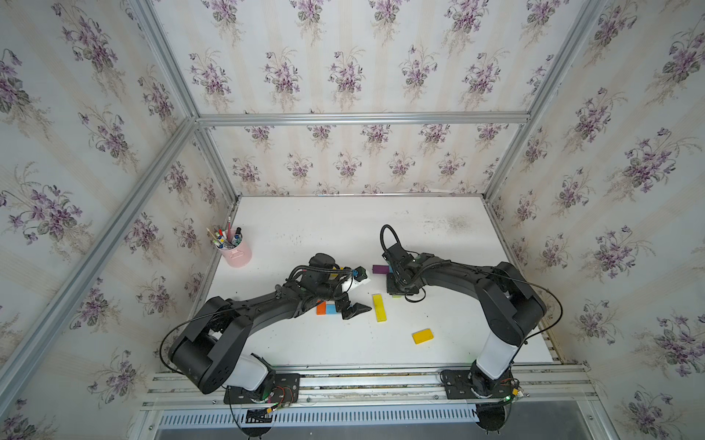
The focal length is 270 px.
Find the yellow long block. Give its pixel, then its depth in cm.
(380, 312), 88.4 cm
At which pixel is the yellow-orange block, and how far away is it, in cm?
(422, 336), 83.9 cm
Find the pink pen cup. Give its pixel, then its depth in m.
(239, 256), 0.948 m
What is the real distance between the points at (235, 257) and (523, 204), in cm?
110.9
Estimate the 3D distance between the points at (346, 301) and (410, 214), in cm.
57.6
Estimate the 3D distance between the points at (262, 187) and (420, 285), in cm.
87.3
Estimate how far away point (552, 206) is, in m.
0.917
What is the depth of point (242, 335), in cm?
44.3
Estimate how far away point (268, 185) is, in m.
1.233
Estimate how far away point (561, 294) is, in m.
0.867
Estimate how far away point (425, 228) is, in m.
1.128
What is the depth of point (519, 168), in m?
1.076
